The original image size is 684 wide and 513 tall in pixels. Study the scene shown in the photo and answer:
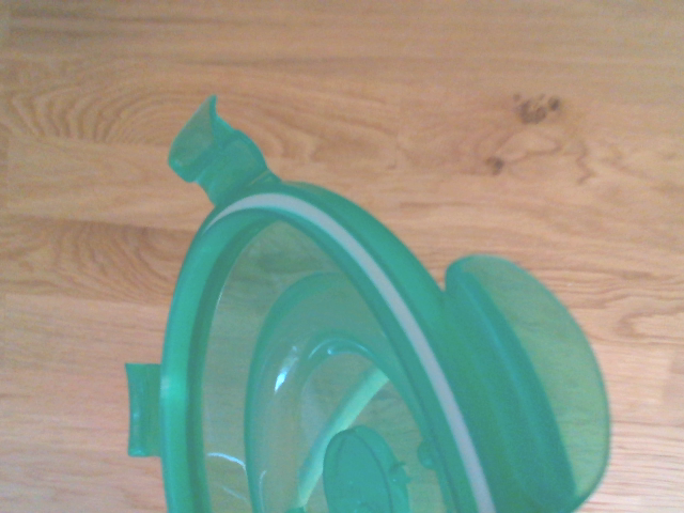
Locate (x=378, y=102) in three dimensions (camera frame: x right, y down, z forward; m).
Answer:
(0.022, -0.093, 0.406)

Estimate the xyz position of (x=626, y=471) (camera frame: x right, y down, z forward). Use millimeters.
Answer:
(191, 149, 441)

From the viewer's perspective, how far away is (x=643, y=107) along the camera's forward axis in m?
0.402

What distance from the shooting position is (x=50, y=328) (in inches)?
17.06

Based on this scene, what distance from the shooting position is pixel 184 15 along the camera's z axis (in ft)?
1.318

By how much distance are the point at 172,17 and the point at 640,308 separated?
0.349m

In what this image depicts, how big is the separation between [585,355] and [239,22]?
305 millimetres

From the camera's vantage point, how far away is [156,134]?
0.414m

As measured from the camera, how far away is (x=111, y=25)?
0.405 metres

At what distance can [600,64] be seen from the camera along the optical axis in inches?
15.67

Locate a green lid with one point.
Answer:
[321,363]

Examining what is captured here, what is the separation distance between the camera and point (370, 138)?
1.344ft

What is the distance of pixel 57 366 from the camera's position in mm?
436

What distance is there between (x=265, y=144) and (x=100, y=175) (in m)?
0.108

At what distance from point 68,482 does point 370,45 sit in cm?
35.4
